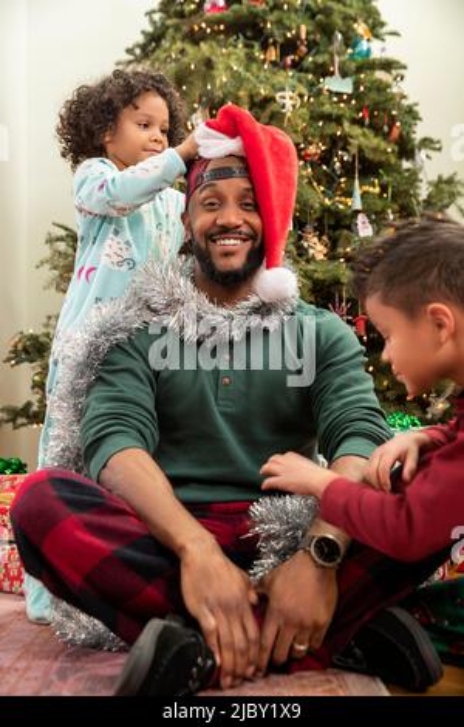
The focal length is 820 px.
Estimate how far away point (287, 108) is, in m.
3.156
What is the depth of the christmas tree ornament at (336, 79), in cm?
330.7
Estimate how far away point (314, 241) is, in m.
3.209
